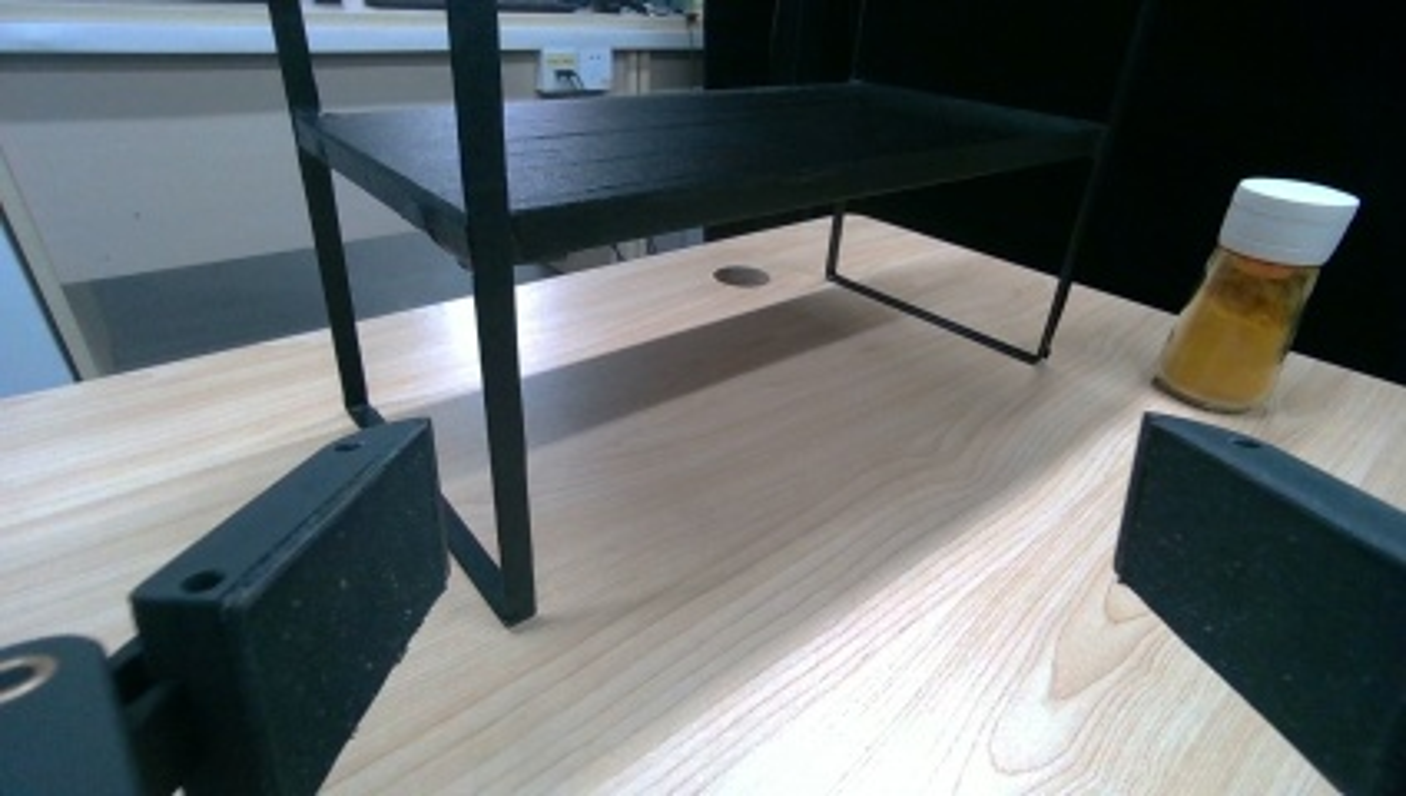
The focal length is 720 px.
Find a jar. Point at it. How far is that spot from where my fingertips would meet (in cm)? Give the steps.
Where the fingertips would meet: pixel (769, 440), depth ≈ 11.2 cm
Jar: pixel (1255, 296), depth ≈ 50.3 cm
Ahead = object depth − fingertip depth = 50.3 − 11.2 = 39.1 cm
Right of the fingertips ≈ 38.1 cm
Down from the fingertips ≈ -7.8 cm
Total distance = √(ahead² + right² + down²) = √(39.1² + 38.1² + (-7.8)²) = 55.1 cm
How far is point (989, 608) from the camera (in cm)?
33.7
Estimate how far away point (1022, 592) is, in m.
0.35
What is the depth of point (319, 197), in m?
0.38
